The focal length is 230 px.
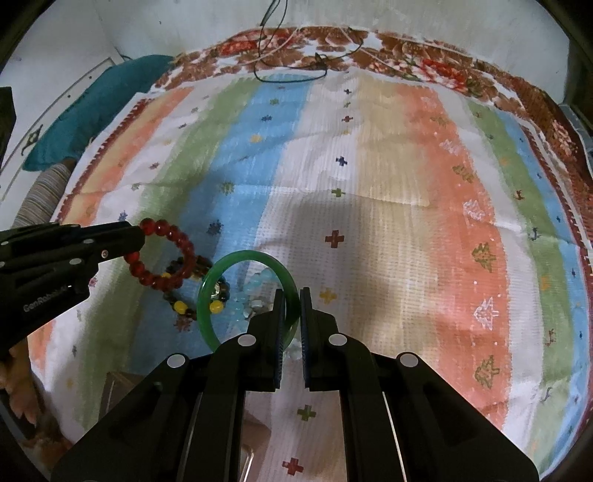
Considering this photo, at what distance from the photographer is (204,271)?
9.20 inches

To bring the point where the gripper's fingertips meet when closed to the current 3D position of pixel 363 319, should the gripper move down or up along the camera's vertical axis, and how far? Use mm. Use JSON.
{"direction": "down", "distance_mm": 33}

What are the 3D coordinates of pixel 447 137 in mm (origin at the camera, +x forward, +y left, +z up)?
(305, -267, 185)

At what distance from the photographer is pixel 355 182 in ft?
0.867

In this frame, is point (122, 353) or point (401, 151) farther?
point (401, 151)

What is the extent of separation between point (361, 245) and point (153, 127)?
529mm

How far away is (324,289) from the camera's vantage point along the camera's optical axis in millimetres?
209

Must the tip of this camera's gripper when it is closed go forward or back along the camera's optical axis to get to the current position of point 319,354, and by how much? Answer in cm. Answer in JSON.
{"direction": "back", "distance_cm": 5.6}

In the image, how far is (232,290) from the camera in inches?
8.69

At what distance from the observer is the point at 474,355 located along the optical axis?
15.7 centimetres

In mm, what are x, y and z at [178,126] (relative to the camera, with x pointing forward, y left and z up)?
(393, 248, 246)

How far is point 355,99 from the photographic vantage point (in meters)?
0.363

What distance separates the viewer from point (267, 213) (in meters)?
0.258

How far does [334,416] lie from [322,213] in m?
0.204

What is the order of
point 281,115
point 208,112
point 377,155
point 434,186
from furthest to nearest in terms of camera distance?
point 208,112
point 281,115
point 377,155
point 434,186

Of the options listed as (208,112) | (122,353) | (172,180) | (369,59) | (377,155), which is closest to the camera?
(122,353)

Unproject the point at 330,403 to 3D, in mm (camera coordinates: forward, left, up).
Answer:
(158, -30, -137)

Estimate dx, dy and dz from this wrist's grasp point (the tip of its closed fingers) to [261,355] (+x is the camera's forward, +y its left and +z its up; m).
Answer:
(-0.056, 0.013, -0.004)

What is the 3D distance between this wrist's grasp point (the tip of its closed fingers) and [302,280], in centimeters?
8.7

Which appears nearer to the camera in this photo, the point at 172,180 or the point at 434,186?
the point at 434,186

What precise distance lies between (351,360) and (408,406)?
2.6 cm

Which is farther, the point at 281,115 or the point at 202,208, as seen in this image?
the point at 281,115

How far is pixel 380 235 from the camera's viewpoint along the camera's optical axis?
0.748ft

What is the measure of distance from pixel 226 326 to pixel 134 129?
1.913 feet

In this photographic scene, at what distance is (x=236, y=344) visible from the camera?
7.5cm

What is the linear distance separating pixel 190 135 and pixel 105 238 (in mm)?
343

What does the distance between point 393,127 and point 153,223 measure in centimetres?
36.3
